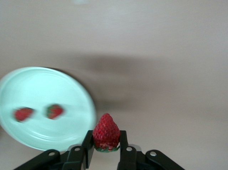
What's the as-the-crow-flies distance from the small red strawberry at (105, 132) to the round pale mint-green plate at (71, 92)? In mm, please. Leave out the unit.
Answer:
171
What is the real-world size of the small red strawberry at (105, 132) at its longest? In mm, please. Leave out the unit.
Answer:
42
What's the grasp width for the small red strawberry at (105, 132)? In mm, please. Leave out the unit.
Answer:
29
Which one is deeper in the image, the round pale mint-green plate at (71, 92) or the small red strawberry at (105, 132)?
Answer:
round pale mint-green plate
